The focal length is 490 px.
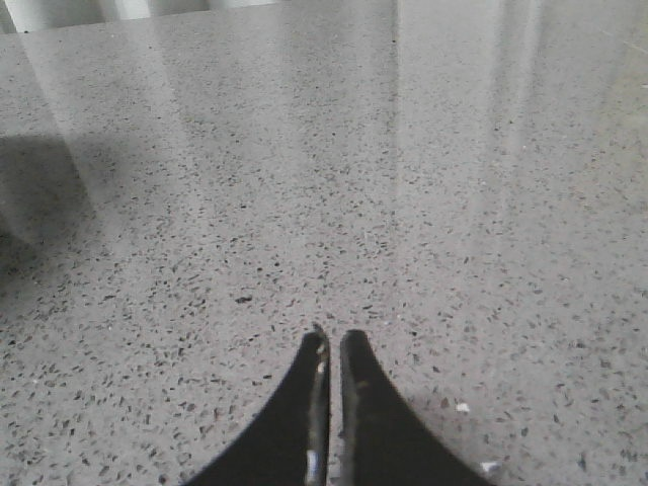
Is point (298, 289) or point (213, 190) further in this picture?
point (213, 190)

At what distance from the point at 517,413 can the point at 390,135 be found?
187mm

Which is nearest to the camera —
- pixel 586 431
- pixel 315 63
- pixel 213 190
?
pixel 586 431

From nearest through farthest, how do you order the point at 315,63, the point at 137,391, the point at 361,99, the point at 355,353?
1. the point at 355,353
2. the point at 137,391
3. the point at 361,99
4. the point at 315,63

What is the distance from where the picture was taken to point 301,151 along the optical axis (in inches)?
11.30

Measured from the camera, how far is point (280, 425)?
76 mm

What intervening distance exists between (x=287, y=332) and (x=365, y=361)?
0.085 m

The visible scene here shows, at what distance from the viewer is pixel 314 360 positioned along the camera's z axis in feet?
0.316

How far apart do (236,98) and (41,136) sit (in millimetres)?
132

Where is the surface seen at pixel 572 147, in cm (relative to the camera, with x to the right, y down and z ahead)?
(13.0, -4.5, 26.6)

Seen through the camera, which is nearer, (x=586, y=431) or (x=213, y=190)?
(x=586, y=431)

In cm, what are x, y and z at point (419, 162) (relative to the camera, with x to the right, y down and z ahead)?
(4.9, -3.8, 26.7)

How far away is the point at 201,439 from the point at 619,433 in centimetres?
11.8

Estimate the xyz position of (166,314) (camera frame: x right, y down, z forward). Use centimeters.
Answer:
(-6.1, 3.1, 18.9)

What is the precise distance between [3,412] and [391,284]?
0.452 ft

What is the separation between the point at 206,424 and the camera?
0.150m

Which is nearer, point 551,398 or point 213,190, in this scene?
point 551,398

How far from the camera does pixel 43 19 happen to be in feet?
1.963

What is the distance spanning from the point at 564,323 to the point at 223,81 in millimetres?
313

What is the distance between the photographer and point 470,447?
138mm

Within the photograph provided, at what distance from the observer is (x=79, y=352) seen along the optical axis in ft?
0.581

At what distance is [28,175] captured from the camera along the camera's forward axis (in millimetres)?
289

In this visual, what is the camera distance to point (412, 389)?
0.155 m
